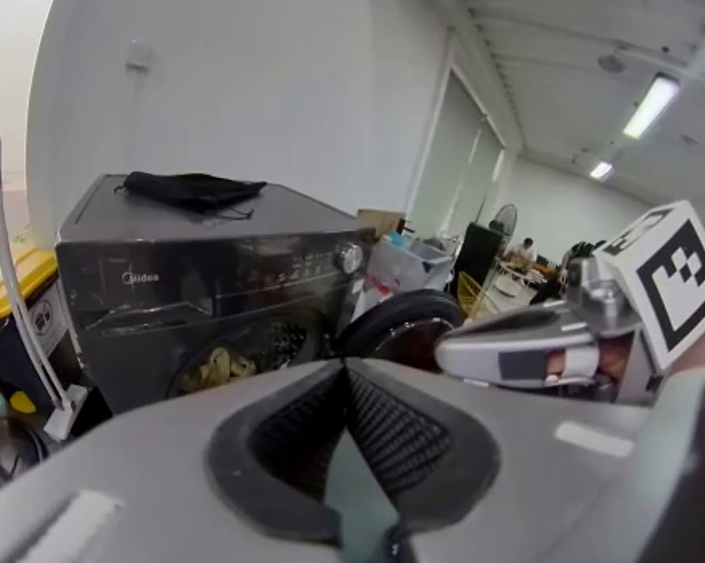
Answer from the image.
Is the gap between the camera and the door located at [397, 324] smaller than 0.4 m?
no
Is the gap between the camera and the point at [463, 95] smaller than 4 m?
yes
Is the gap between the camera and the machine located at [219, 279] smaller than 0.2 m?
no
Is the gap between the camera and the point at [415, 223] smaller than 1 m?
no
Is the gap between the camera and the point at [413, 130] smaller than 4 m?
yes
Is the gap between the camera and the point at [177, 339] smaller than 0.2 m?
no
